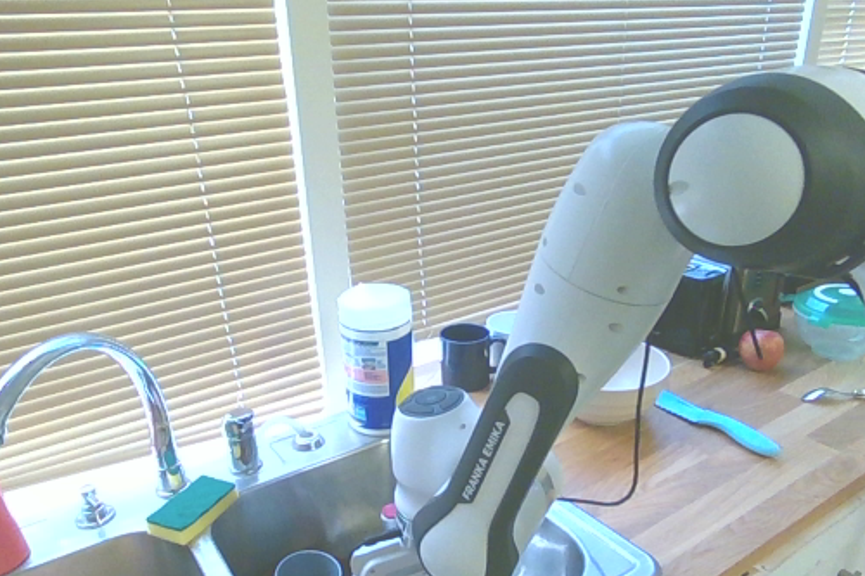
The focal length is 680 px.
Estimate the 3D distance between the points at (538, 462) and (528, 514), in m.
0.103
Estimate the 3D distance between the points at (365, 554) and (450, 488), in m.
0.213
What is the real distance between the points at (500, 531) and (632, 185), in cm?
29.4
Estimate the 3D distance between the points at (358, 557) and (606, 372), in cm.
36.6
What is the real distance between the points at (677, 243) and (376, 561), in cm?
46.1
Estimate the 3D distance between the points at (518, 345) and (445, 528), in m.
0.176
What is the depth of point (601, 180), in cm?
47.8
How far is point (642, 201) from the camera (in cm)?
46.6
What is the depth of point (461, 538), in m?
0.583
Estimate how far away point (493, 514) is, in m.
0.566
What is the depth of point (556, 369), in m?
0.513
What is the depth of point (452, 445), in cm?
68.2
